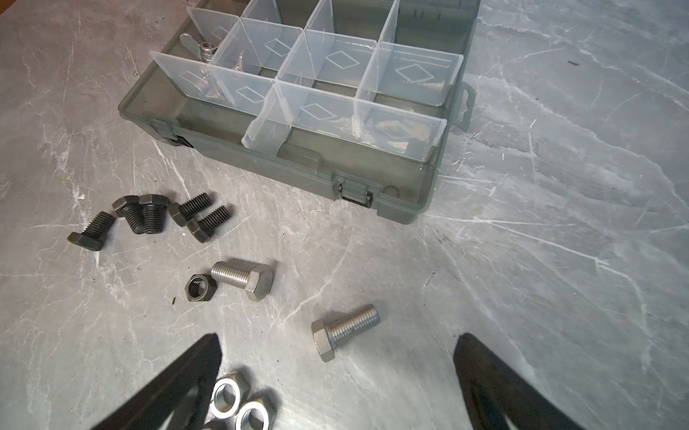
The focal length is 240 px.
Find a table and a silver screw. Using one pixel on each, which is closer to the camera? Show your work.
Table: at (559, 223), depth: about 20.1 cm
Silver screw: at (346, 330), depth: about 17.7 cm
Depths: 17.7 < 20.1
Closer: silver screw
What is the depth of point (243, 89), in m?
0.235
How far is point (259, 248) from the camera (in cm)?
22.1
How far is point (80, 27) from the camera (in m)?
0.375
